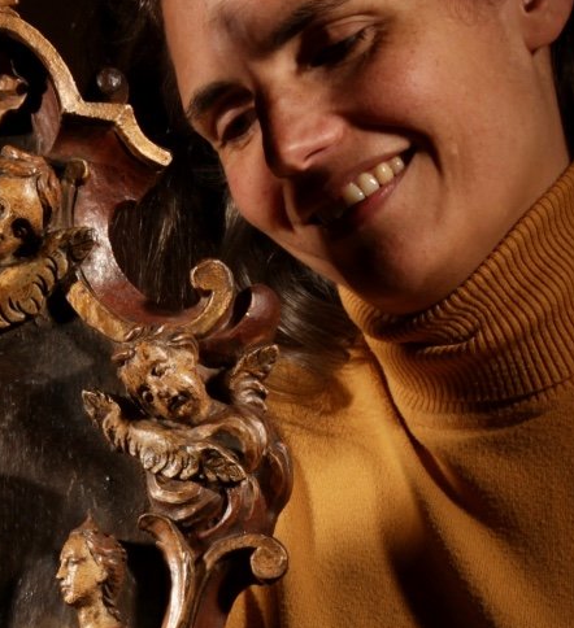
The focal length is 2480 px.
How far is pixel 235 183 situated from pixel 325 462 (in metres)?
0.18

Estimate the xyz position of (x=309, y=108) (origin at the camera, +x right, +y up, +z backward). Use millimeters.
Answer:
(11, 99, -1215)

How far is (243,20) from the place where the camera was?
1.22 meters

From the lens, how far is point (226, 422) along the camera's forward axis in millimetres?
1069

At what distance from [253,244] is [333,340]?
8 cm

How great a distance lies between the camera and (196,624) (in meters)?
1.06

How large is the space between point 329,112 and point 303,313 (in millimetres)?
220

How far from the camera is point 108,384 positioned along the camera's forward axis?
1.11m

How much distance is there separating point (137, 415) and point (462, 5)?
1.00 ft

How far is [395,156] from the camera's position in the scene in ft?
4.01

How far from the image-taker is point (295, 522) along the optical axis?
1333mm

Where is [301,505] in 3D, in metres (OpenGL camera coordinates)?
(0.01, -0.10, -1.34)

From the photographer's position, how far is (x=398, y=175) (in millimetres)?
1227

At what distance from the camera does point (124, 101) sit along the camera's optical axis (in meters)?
1.13

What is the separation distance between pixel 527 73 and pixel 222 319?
28 cm

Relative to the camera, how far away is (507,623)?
1.25 m

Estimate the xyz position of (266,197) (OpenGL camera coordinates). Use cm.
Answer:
(-1, 6, -125)

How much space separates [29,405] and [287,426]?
0.29m
